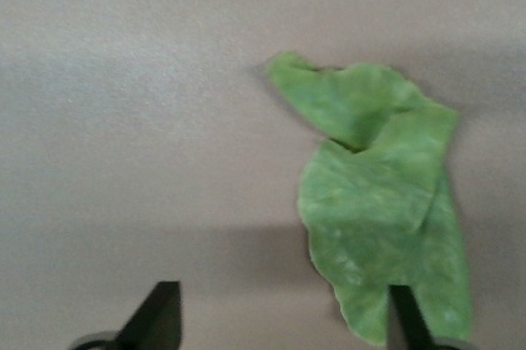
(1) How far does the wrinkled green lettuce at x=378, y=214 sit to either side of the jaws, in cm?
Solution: 3.9cm right
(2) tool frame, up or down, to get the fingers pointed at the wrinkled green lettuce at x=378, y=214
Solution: up
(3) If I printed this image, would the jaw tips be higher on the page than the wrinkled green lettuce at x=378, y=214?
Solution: no
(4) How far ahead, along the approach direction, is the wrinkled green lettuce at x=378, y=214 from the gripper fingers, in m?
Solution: 0.054m
